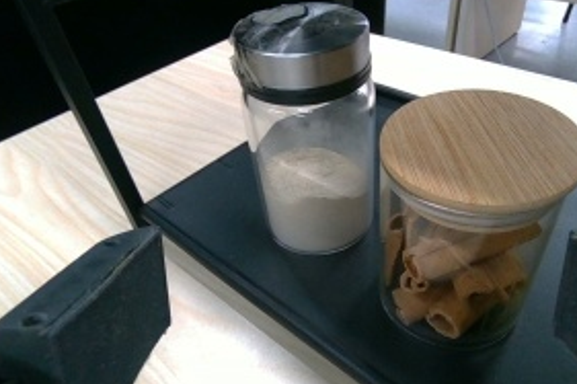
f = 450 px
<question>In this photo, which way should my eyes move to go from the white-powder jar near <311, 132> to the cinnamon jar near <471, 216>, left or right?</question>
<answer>right</answer>
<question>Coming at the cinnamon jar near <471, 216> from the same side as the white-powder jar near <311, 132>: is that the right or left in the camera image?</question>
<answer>left</answer>
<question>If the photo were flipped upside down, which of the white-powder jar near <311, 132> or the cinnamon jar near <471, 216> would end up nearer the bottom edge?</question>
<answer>the white-powder jar</answer>
